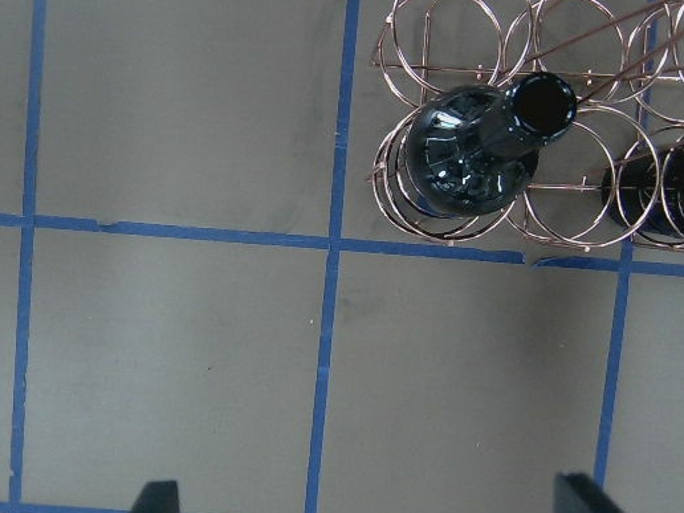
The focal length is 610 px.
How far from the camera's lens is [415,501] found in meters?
0.51

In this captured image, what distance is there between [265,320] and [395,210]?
5.49 inches

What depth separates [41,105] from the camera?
1.552 feet

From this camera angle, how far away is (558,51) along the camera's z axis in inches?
19.39

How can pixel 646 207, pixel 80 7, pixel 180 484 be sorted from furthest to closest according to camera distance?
1. pixel 180 484
2. pixel 80 7
3. pixel 646 207

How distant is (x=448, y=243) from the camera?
1.618ft

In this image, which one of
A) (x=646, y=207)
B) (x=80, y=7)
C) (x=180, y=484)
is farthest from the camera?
(x=180, y=484)

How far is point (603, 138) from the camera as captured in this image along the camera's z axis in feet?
1.63

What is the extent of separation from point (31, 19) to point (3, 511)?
39.9 cm

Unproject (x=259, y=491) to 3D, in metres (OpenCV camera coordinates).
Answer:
(-0.069, 0.195, 0.505)

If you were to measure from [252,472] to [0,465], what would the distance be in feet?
0.68

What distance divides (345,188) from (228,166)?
0.09m

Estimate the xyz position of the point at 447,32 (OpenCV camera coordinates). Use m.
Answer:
(0.083, -0.176, 0.485)

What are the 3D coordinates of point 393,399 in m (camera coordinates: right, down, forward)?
(0.042, 0.118, 0.505)

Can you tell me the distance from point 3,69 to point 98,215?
0.13 metres

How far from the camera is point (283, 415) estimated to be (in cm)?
50.1

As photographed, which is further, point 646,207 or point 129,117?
point 129,117

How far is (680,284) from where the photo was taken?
510mm

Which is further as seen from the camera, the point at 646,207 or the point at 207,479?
the point at 207,479

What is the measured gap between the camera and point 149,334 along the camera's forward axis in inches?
19.33

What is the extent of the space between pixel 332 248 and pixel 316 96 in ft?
0.40

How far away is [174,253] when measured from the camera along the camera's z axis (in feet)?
1.60

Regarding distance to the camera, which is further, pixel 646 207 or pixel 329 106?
pixel 329 106
